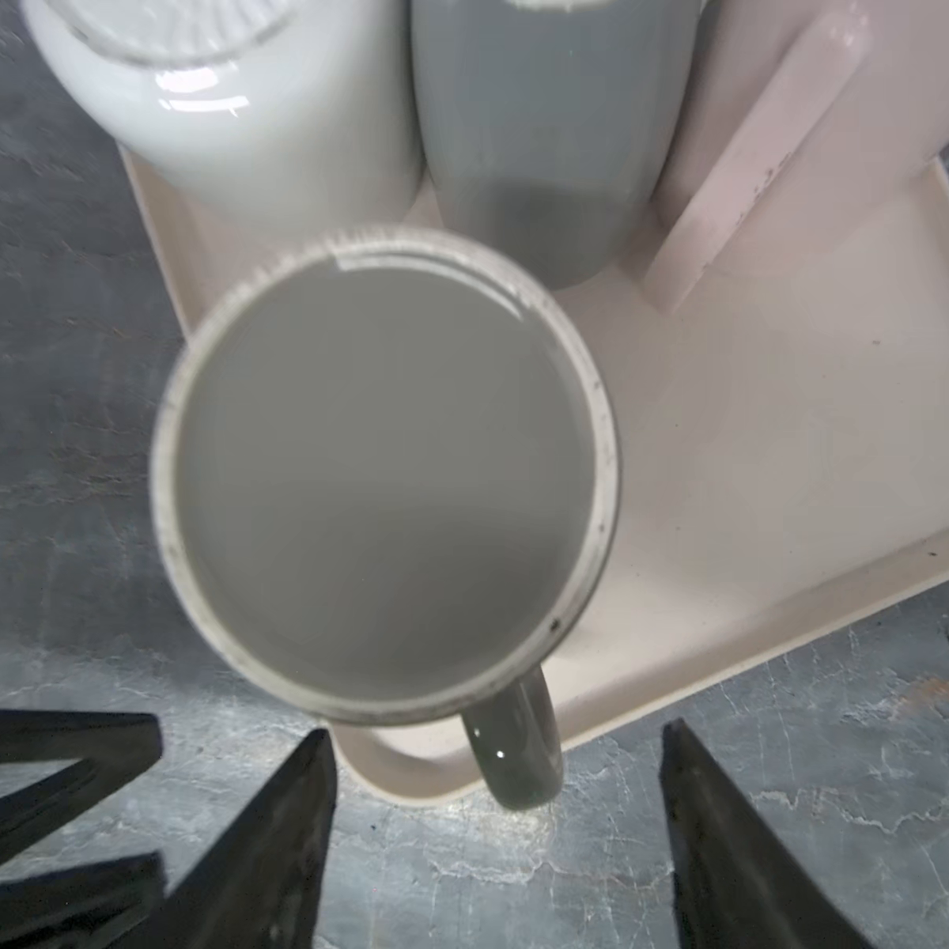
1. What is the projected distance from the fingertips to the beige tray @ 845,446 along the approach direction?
The beige tray @ 845,446 is 11.3 cm ahead.
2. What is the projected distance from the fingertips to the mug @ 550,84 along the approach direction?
The mug @ 550,84 is 7.2 cm ahead.
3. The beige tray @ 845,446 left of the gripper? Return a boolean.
false
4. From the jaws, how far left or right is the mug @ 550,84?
Probably 1.1 cm right.
